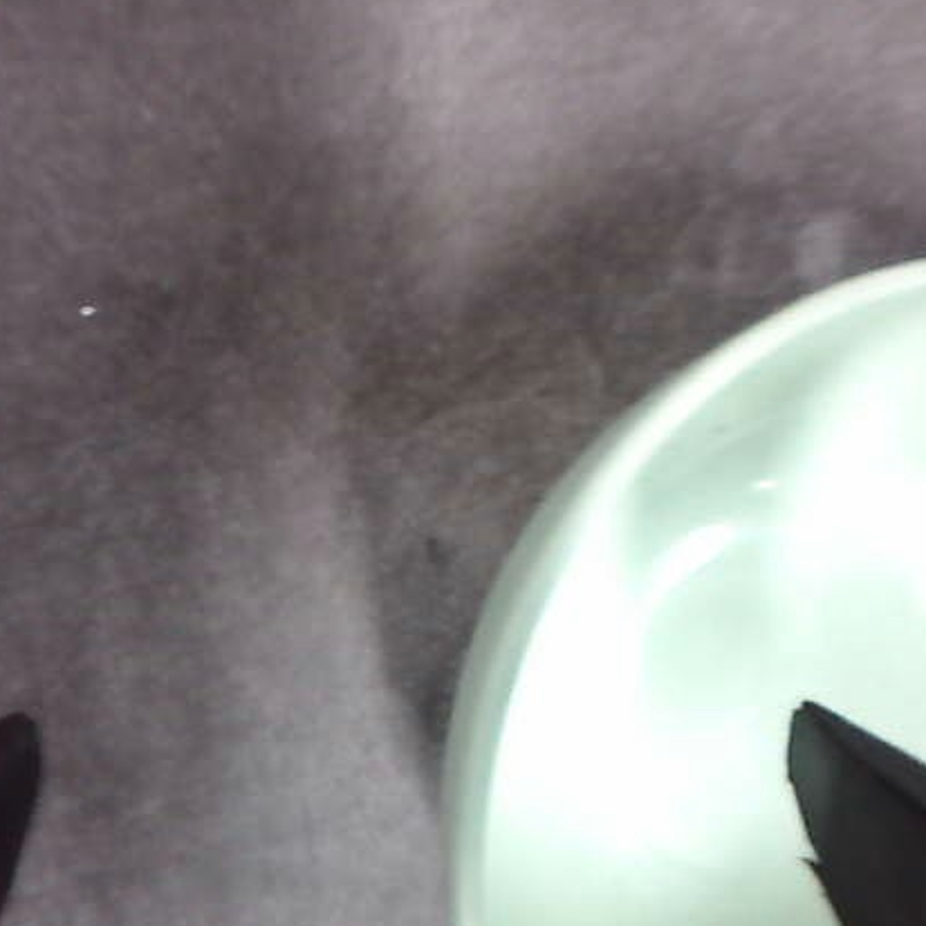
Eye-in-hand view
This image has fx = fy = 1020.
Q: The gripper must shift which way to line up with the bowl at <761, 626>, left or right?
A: right
